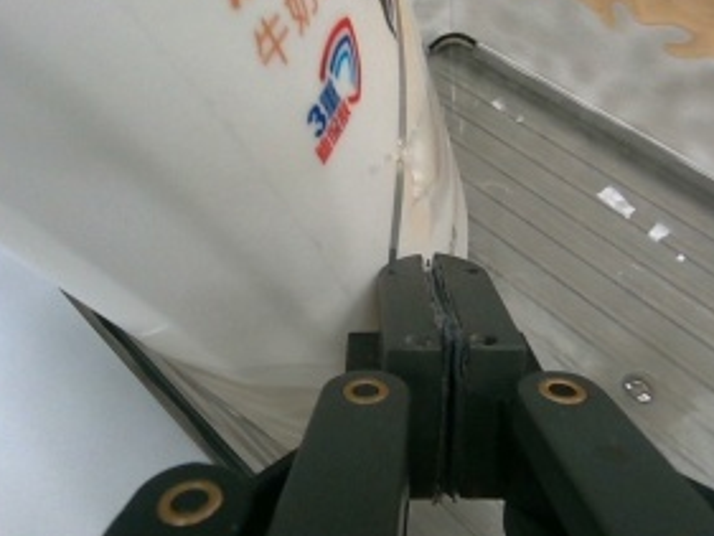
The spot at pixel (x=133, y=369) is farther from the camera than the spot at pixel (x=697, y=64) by three centimetres.
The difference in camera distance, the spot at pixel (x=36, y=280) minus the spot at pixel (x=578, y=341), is four centimetres.
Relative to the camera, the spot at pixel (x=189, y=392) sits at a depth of seventeen centimetres.
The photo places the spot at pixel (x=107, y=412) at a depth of seventeen centimetres.
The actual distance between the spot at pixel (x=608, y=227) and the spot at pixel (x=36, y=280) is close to nineteen centimetres.
